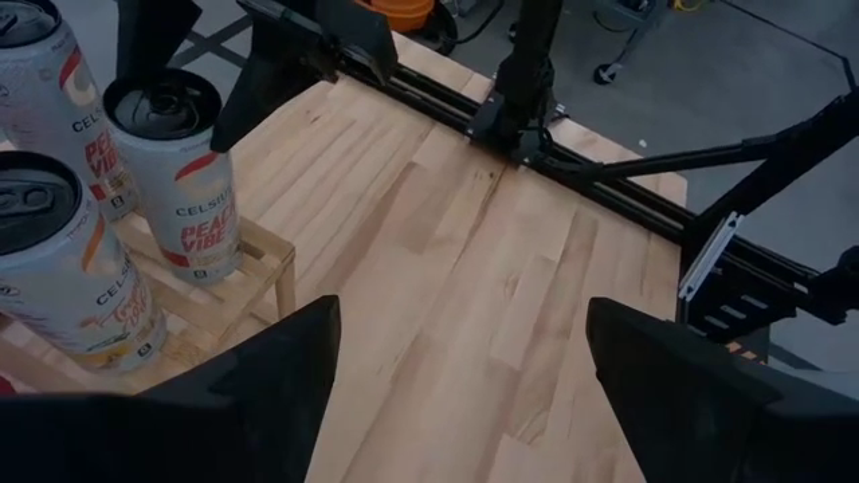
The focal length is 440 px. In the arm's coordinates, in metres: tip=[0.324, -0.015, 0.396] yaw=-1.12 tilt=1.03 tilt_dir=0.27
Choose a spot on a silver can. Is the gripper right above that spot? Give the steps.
Silver can: pixel (75, 294)
Going straight down, the gripper lands: below the picture
Gap right in the picture ≈ -0.150 m
Gap up in the picture ≈ 0.055 m
Picture right, in the arm's axes = (cos(yaw), sin(yaw)) = (cos(-1.12), sin(-1.12)) = (0.436, -0.900)
Picture up, in the arm's axes = (-sin(yaw), cos(yaw)) = (0.900, 0.436)
Move = gap right × picture right + gap up × picture up = -0.150 × (0.436, -0.900) + 0.055 × (0.900, 0.436) = (-0.016, 0.159) m
New position = tip + move = (0.324, -0.015) + (-0.016, 0.159) = (0.308, 0.144) m
Length of the move = √((-0.016)² + 0.159²) = 0.160 m
Lined up (within 0.02 m)? 0.160 ≥ 0.02, so no
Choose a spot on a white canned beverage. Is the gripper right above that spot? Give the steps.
White canned beverage: pixel (163, 106)
Going straight down, the gripper lands: below the picture
Gap right in the picture ≈ -0.137 m
Gap up in the picture ≈ 0.147 m
Picture right, in the arm's axes = (cos(yaw), sin(yaw)) = (cos(-1.12), sin(-1.12)) = (0.436, -0.900)
Picture up, in the arm's axes = (-sin(yaw), cos(yaw)) = (0.900, 0.436)
Move = gap right × picture right + gap up × picture up = -0.137 × (0.436, -0.900) + 0.147 × (0.900, 0.436) = (0.073, 0.187) m
New position = tip + move = (0.324, -0.015) + (0.073, 0.187) = (0.397, 0.172) m
Length of the move = √(0.073² + 0.187²) = 0.201 m
Lined up (within 0.02 m)? 0.201 ≥ 0.02, so no
